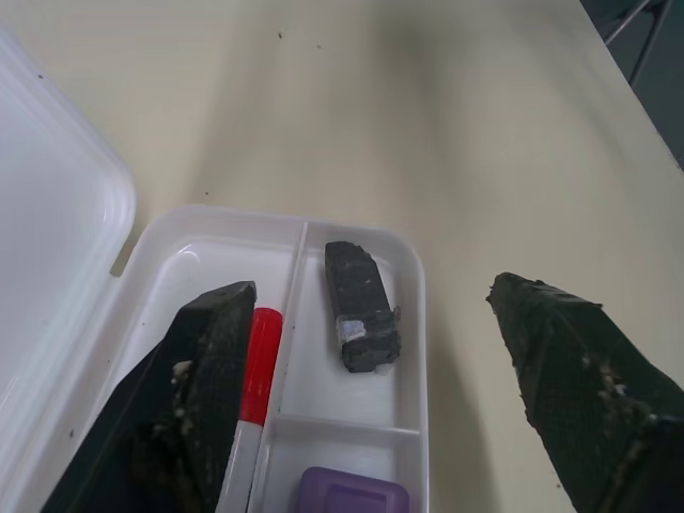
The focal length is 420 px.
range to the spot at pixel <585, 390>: 67 millimetres
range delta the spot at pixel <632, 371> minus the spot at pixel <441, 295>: -92 millimetres
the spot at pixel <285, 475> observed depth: 119 millimetres
